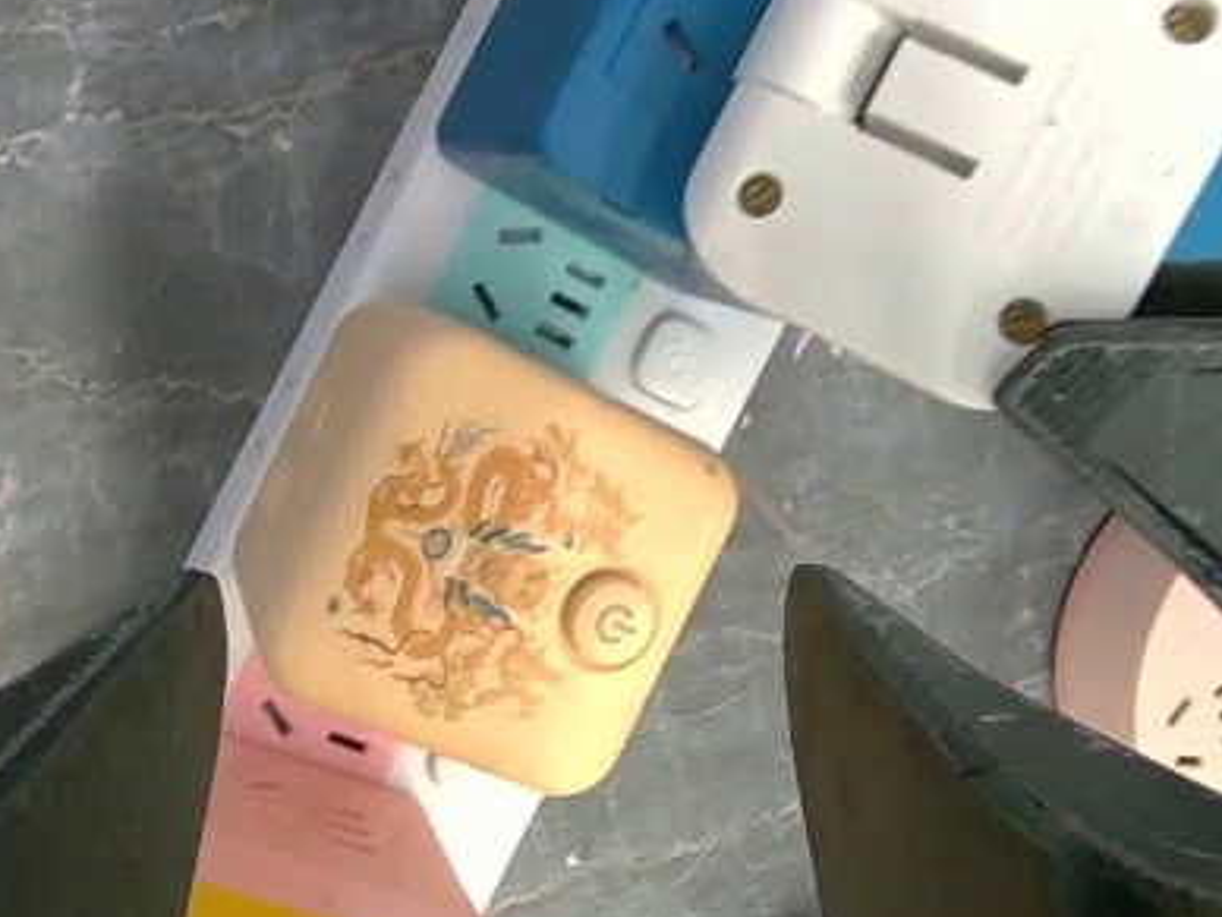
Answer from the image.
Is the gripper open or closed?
The gripper is open, with its two jaws apart.
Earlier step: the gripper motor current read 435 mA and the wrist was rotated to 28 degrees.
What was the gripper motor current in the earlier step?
435 mA
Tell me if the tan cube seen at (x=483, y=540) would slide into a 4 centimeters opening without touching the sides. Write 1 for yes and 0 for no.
0
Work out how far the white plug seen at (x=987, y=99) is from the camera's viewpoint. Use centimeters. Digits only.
16.4
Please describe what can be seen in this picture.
Dark gripper jaws hover over a power strip on a grey marbled surface, with a tan dragon-patterned block, blue and white adapters and pinkish items around it.
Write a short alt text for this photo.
A tan block decorated with a dragon sits on a white power strip with colourful sockets, seen from above between dark gripper jaws.
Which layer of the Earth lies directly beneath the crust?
The mantle
